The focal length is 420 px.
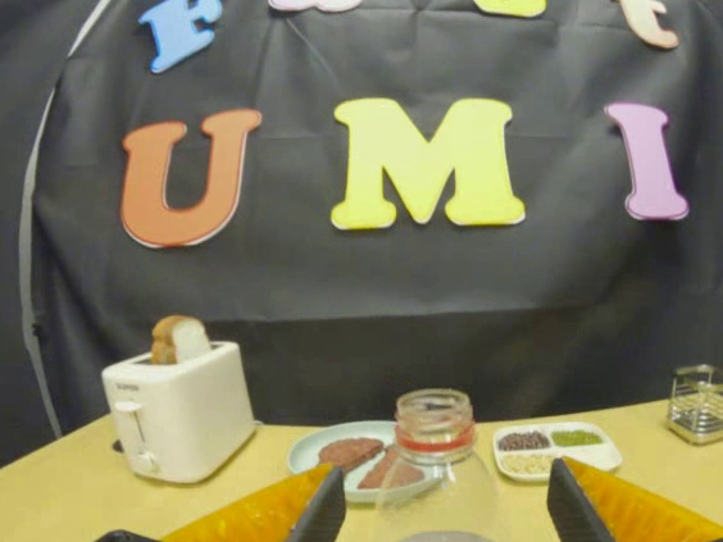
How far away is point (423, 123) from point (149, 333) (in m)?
0.680

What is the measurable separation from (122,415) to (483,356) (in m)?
0.564

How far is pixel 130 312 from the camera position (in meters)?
0.727

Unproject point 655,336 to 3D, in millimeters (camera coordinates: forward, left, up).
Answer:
(668, -571, -139)

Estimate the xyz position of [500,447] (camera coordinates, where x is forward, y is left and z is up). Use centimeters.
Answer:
(46.8, -17.0, -25.8)

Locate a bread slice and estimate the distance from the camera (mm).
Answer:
(178,338), 506 mm

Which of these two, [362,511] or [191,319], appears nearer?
[362,511]

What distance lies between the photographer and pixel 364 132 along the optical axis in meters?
0.746

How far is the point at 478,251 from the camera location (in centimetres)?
69.9

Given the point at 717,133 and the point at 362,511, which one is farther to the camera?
the point at 717,133

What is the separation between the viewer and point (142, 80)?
786 millimetres

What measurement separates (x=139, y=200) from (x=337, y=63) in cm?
49.9

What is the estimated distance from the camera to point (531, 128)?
72.8cm

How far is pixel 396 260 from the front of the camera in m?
0.706

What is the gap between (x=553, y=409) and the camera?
2.184 feet

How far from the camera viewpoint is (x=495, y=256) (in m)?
0.697

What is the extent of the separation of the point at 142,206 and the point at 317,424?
0.578 metres

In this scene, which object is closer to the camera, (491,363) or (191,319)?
(191,319)
